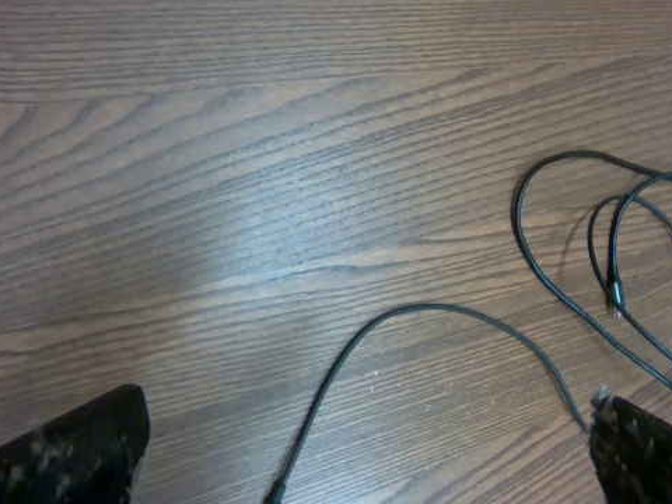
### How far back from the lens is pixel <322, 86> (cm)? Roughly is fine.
It's roughly 32 cm from the lens.

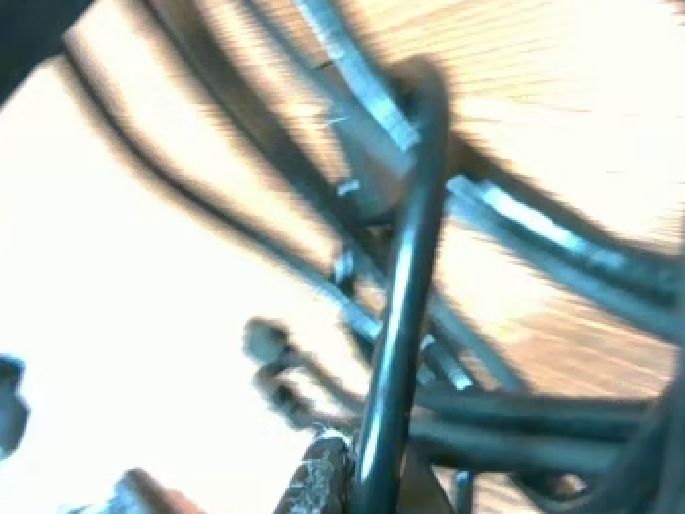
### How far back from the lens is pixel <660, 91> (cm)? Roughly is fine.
It's roughly 30 cm from the lens.

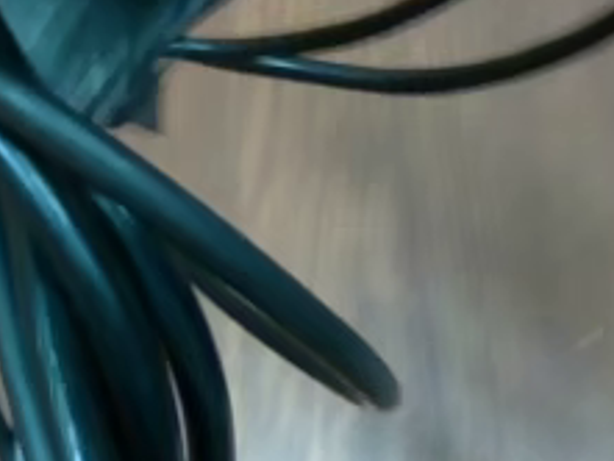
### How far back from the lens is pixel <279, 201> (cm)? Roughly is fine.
It's roughly 41 cm from the lens.

